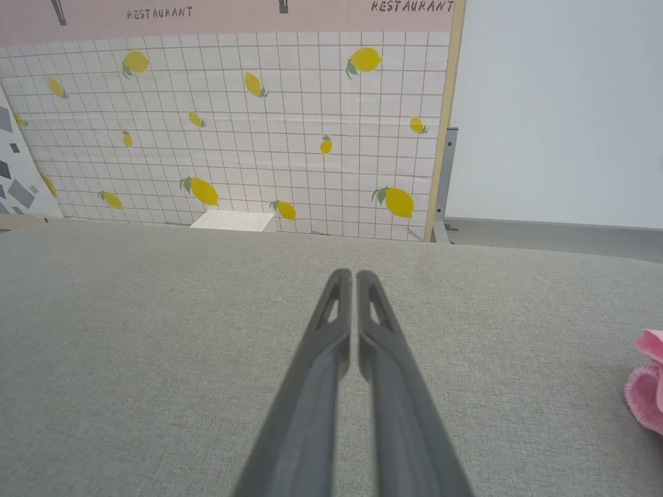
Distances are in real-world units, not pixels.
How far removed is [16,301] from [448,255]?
1.577 feet

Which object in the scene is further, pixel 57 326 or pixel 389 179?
pixel 389 179

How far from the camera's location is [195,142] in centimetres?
90.3

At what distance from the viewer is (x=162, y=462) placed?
0.706 ft

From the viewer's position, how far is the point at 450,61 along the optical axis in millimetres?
696

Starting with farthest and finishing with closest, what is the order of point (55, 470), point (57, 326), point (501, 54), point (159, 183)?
1. point (159, 183)
2. point (501, 54)
3. point (57, 326)
4. point (55, 470)

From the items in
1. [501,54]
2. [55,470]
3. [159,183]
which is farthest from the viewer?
[159,183]

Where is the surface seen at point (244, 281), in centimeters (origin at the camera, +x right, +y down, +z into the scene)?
(-9.3, 3.6, 36.6)

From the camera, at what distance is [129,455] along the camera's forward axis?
8.60 inches

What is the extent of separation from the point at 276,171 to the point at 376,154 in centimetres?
26.6

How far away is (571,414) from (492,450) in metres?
0.073

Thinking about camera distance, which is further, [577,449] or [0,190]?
[0,190]

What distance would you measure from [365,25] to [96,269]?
0.665 meters

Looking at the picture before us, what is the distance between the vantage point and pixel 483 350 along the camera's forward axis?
287 millimetres

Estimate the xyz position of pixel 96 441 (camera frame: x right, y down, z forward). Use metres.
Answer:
(-0.158, 0.130, 0.227)

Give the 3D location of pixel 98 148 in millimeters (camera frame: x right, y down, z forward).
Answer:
(-663, -286, 967)

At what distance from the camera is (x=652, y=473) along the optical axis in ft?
0.669

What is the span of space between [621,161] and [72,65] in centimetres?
145.4

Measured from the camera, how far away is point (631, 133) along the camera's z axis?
83.2 centimetres

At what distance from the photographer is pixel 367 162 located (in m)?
0.842

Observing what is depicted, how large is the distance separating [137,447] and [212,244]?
0.260 m

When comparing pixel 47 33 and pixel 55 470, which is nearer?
pixel 55 470

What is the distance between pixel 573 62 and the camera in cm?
77.9
